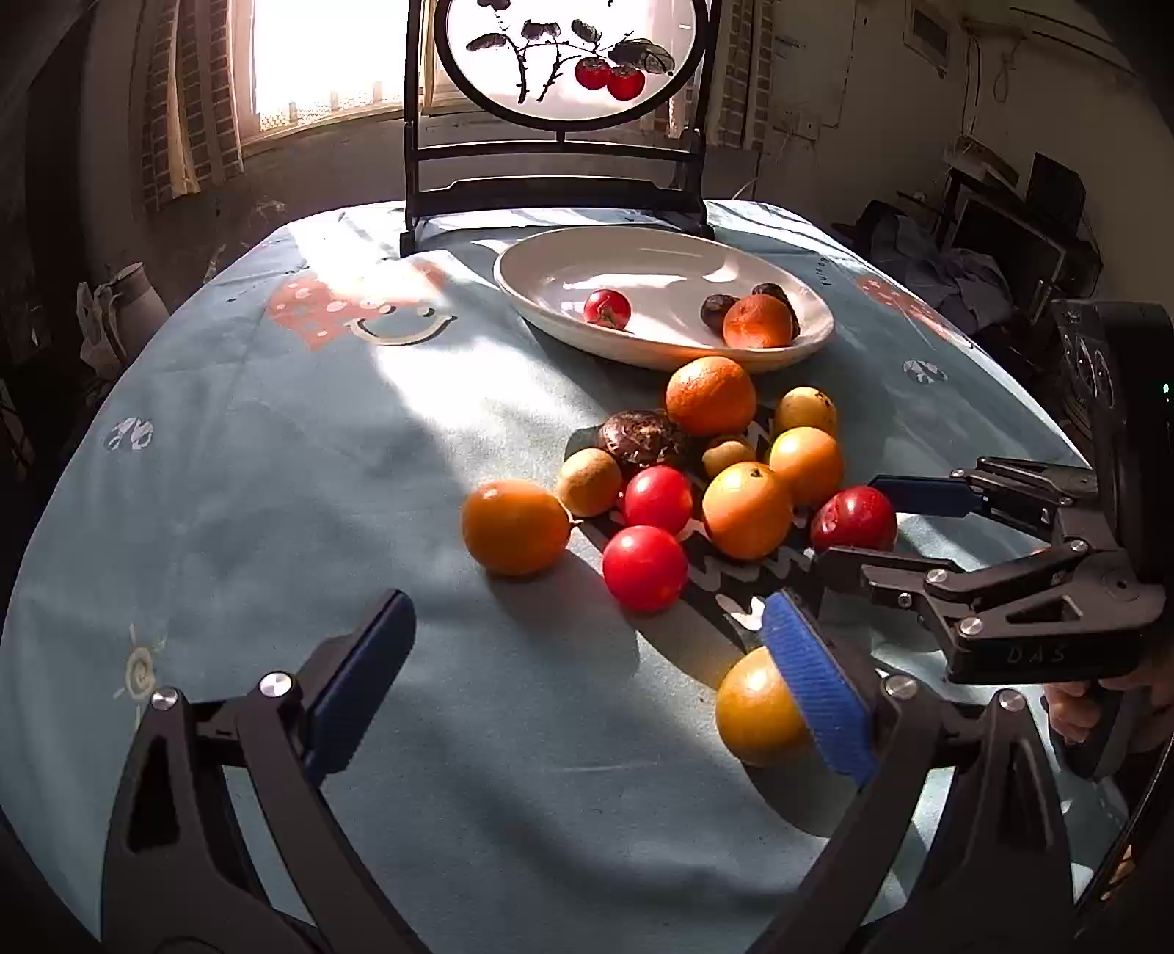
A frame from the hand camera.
The real width of the orange near (711, 398) is roughly 4.4 cm.
From the camera's viewpoint, the farther of the orange near (711, 398) and the white plate is the white plate.
Straight-line distance, the orange near (711, 398) to the white plate near (666, 273): 23.5 cm.
